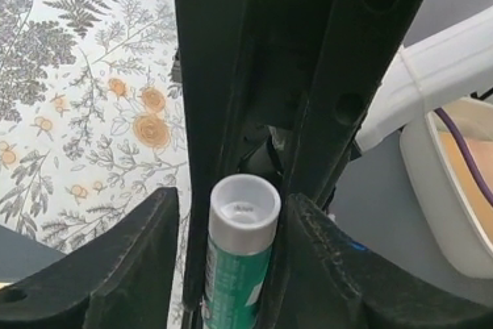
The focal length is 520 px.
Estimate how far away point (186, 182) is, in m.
0.503
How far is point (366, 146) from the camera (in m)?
0.455
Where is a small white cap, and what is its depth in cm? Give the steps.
Location: (243, 200)
Edge pixels: (235, 253), (250, 176)
Size in pixels = √((250 − 235)² + (253 − 176)²) = 78 px
Actual size ≈ 2.2 cm
Depth = focal length × actual size ÷ size in pixels = 520 × 2.2 ÷ 78 = 14.7 cm
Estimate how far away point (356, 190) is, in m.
0.650
